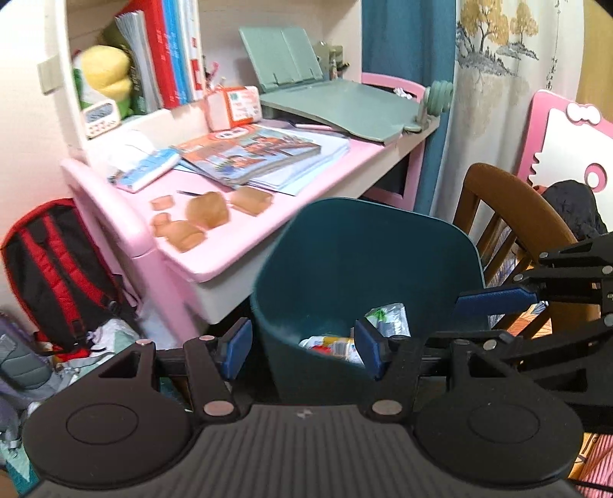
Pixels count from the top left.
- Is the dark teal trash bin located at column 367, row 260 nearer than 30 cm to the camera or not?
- Nope.
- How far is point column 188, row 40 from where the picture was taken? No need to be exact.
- Approx. 43 cm.
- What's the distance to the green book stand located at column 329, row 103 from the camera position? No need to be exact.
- Approx. 65 cm.
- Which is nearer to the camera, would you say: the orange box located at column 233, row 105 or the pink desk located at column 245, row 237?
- The pink desk.
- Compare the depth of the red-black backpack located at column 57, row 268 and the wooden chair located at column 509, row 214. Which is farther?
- The red-black backpack.
